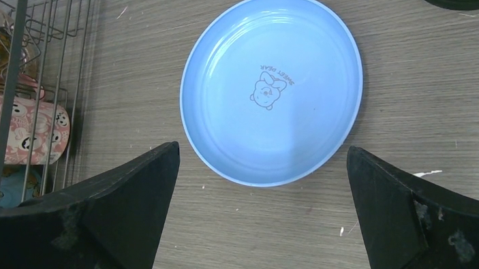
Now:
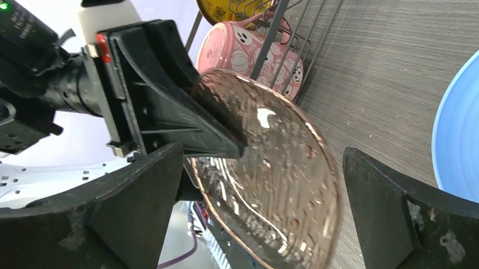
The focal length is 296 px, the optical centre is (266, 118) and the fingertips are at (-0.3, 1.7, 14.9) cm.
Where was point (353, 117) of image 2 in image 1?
[133, 139]
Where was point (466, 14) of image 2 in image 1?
[181, 40]
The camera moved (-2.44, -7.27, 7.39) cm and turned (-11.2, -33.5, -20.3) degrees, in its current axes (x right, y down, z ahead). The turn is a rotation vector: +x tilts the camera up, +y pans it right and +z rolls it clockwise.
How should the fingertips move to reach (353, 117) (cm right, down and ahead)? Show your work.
Match in image 1: (133, 139)
Lens distortion: small
With the camera's turn undone = (133, 139) rotated by (11.2, 33.5, 20.3) degrees = (322, 66)
Disparity in y = 66 - 117 = -51 px
Pixels from centre = 66 - 118 = -52 px
Depth = (focal length * move down - pixels from centre * move ahead) / disparity = (296 * (-7.27) - (-52) * 7.39) / (-51) = (-2151.92 - (-384.28)) / (-51) = -1767.64 / (-51) = 34.7 cm
Right of the camera = (x - centre x) * depth / focal length = (353 - 266) * 34.7 / 296 = 10.2 cm
Down from the camera = (y - centre y) * depth / focal length = (117 - 118) * 34.7 / 296 = -0.1 cm
From the fingertips = (right, down, depth) - fingertips = (10.2, -0.1, 34.7) - (-0.3, 1.7, 14.9) = (10.5, -1.8, 19.8) cm
Between the fingers? no
